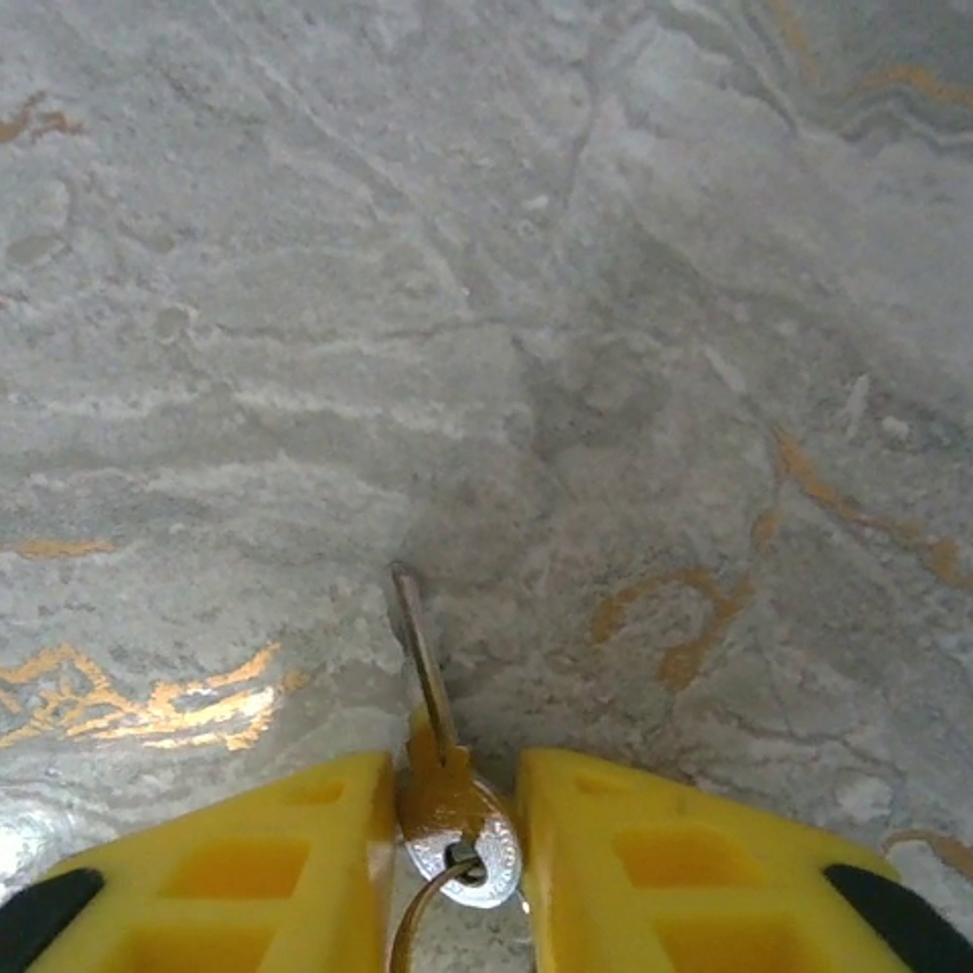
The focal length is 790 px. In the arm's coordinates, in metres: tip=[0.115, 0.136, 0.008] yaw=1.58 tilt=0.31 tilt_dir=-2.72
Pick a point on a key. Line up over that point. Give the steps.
Key: pixel (420, 667)
Where the gripper would land: (463, 787)
Offset right in the picture ≈ -0.005 m
Offset up in the picture ≈ 0.015 m
Picture right, in the arm's axes = (cos(yaw), sin(yaw)) = (cos(1.58), sin(1.58)) = (-0.009, 1.000)
Picture up, in the arm's axes = (-sin(yaw), cos(yaw)) = (-1.000, -0.009)
Move = offset right × picture right + offset up × picture up = -0.005 × (-0.009, 1.000) + 0.015 × (-1.000, -0.009) = (-0.015, -0.005) m
Goal = tip + move = (0.115, 0.136) + (-0.015, -0.005) = (0.100, 0.131) m
Length of the move = √((-0.015)² + (-0.005)²) = 0.016 m
Lined up before moving (within 0.02 m)? 0.016 < 0.02, so yes
